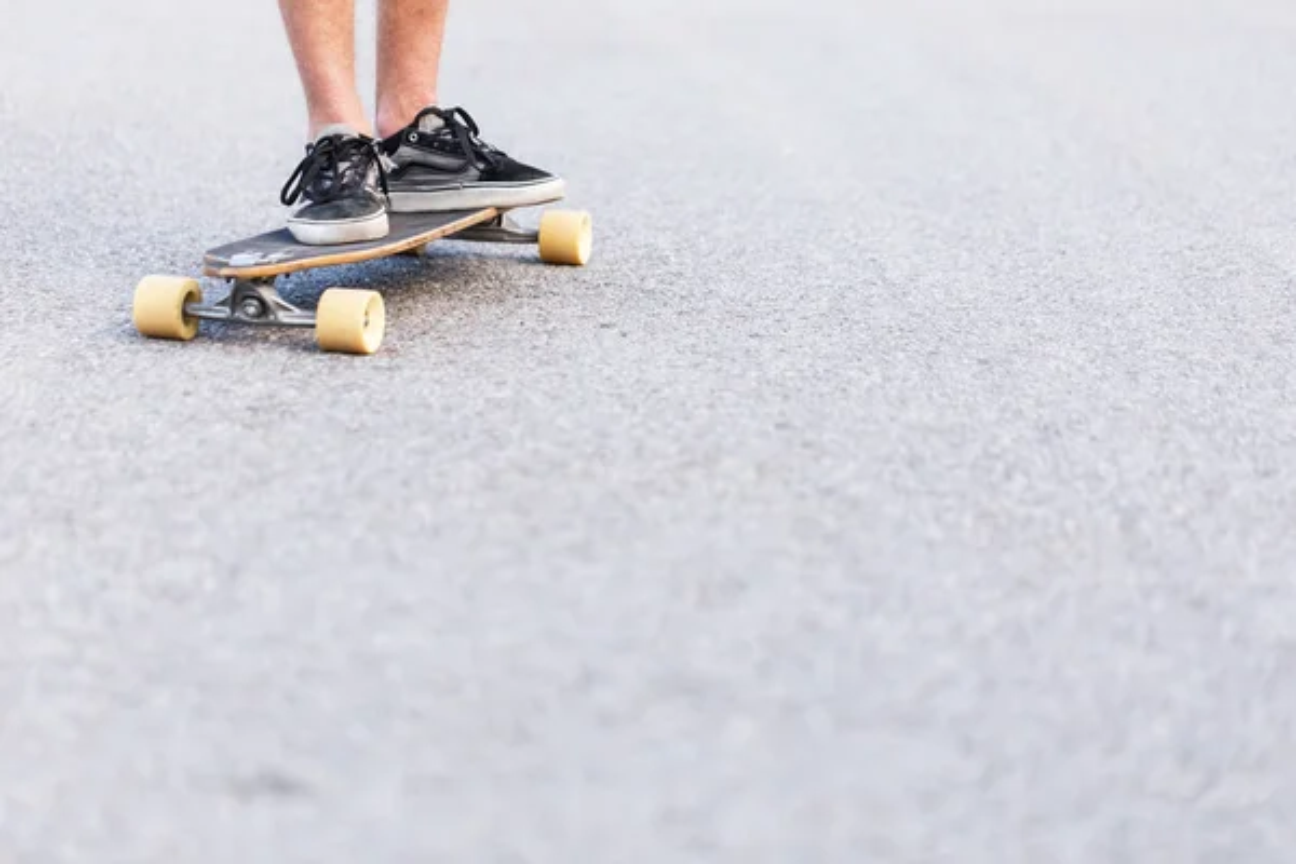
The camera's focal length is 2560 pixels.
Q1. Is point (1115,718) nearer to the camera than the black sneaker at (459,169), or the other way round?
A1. point (1115,718)

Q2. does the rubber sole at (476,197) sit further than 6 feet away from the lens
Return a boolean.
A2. true

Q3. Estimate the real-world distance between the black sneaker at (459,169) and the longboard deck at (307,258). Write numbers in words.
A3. one foot

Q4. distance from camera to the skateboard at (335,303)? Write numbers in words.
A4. nine feet

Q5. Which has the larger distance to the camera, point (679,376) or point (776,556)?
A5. point (679,376)

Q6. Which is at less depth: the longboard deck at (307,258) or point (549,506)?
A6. point (549,506)

